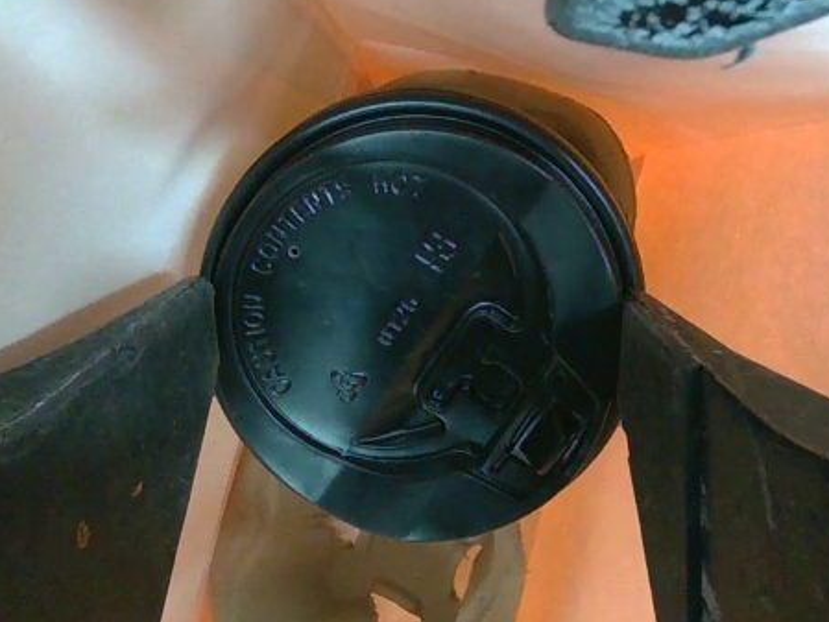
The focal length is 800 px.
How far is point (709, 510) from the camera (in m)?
0.09
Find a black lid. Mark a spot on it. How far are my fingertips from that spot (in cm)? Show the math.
Where the fingertips would meet: at (414, 302), depth ≈ 14.9 cm
Black lid: at (423, 261), depth ≈ 14.5 cm
Forward = object depth - fingertip depth = 14.5 - 14.9 = -0.4 cm
Right of the fingertips ≈ 0.2 cm
Down from the fingertips ≈ -0.8 cm
Total distance = √(forward² + right² + down²) = √((-0.4)² + 0.2² + (-0.8)²) = 0.9 cm
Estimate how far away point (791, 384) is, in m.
0.10
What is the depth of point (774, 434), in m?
0.08
